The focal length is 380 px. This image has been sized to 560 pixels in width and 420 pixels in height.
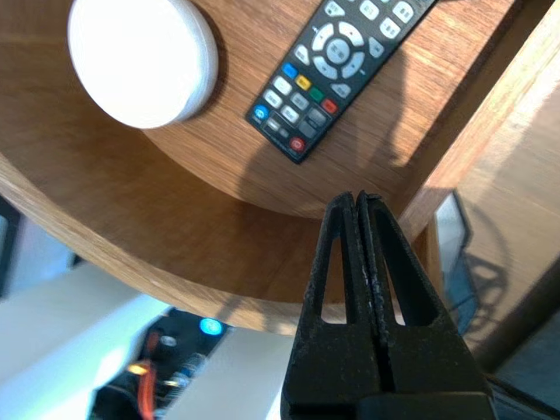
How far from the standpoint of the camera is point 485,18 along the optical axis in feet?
0.636

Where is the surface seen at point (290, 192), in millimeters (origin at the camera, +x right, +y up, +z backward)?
(8, 13, -276)

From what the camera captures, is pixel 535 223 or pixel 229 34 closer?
pixel 229 34

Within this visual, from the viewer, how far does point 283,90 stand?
23.3cm

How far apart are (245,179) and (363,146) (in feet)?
0.298

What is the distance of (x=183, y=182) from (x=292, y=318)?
5.45 inches

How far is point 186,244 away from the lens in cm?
23.1

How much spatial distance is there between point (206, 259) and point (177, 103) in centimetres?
9.2

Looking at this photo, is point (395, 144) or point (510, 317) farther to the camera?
point (510, 317)

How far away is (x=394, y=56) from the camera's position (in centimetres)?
21.6

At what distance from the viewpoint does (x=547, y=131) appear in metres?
0.634

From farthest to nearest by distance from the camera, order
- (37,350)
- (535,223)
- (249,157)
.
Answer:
1. (535,223)
2. (249,157)
3. (37,350)

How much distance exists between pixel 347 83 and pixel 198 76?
0.086m

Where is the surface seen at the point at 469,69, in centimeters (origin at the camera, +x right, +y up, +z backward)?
(10.8, 8.0, -20.5)

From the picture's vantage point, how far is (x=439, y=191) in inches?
6.65

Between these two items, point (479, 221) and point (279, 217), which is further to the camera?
point (479, 221)

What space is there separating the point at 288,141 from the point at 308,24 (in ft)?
0.231

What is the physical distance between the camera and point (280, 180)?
0.901 feet

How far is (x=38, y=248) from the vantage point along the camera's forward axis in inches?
14.34

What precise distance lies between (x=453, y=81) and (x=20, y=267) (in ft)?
1.328

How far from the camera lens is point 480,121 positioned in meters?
0.155

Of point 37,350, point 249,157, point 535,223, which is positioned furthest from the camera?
point 535,223

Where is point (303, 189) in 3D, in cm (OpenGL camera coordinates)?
(1.7, 1.5, -27.2)
